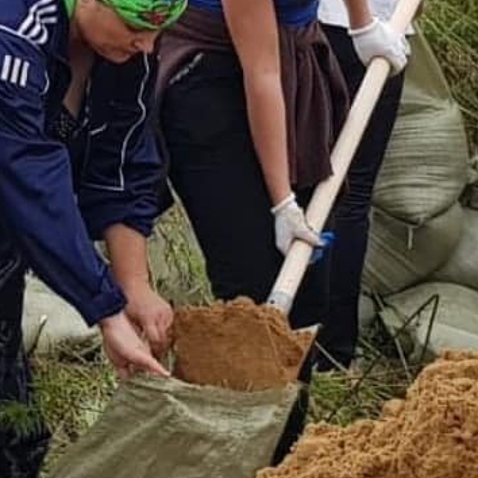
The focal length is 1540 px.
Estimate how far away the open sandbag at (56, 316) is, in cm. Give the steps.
Endpoints: (36, 278), (36, 357)
Real size ≈ 22.2 cm
Size in pixels = 357 - 278 = 79 px
Distance = focal length · real size / size in pixels = 1540 · 22.2 / 79 = 432.8 cm
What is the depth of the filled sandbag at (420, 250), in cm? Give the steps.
Endpoints: (368, 241), (459, 241)
Real size ≈ 26.4 cm
Size in pixels = 459 - 368 = 91 px
Distance = focal length · real size / size in pixels = 1540 · 26.4 / 91 = 446.8 cm
